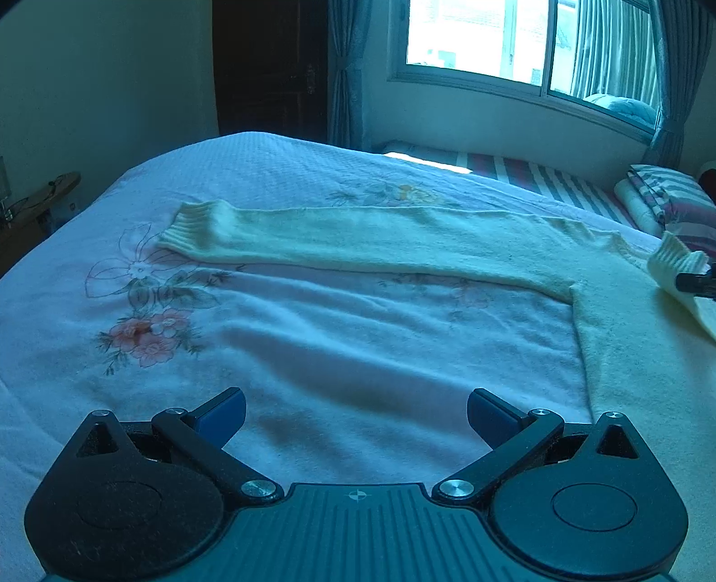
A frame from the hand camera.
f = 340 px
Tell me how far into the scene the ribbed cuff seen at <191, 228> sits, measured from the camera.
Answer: ~30.9 cm.
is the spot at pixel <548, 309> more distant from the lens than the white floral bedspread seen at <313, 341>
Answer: Yes.
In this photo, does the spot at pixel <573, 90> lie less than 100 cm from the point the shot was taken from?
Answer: No.
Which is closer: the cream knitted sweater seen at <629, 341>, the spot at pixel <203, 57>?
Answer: The cream knitted sweater seen at <629, 341>.
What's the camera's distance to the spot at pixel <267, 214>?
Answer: ~33.9 cm.
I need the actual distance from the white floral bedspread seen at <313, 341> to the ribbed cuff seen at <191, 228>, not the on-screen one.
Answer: ~19.7 cm.
